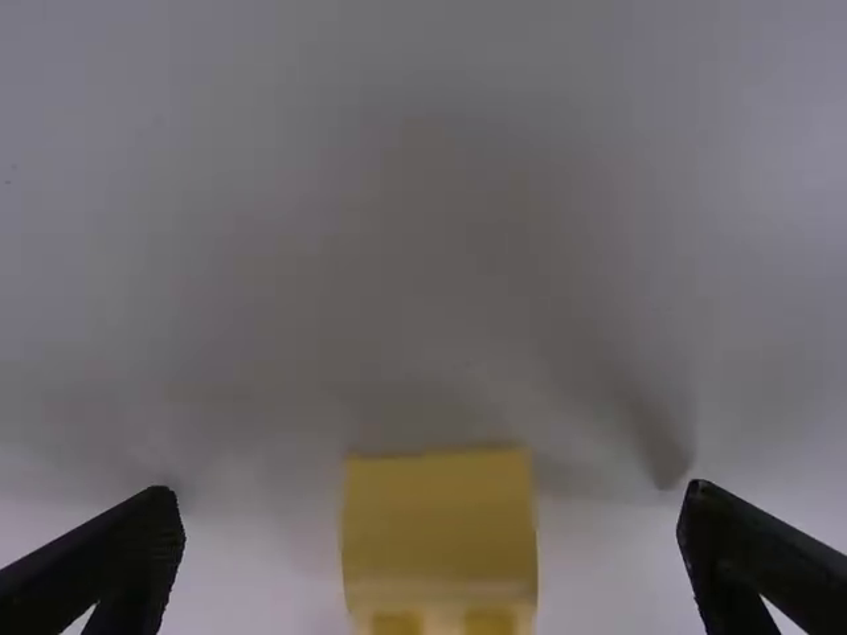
(1) Guess how far the separate yellow block at (440, 531) is from the lens. [meters] Roughly is fine.
Solution: 0.09 meters.
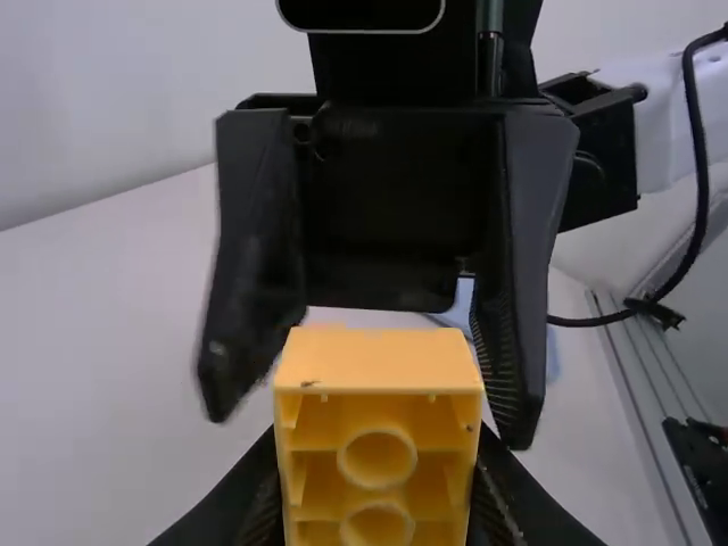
(2) Guess how far the yellow block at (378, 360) is from the lens. [meters] Roughly is fine.
Solution: 0.08 meters.
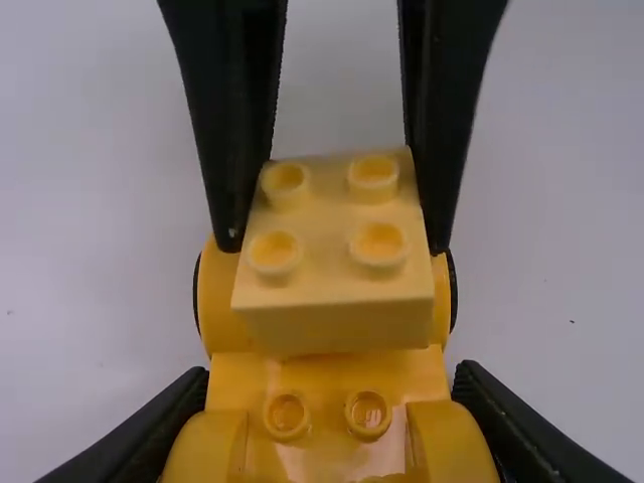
(3) Guess how far the pale yellow brick is from the lens. [meters] Roughly is fine.
Solution: 0.07 meters.
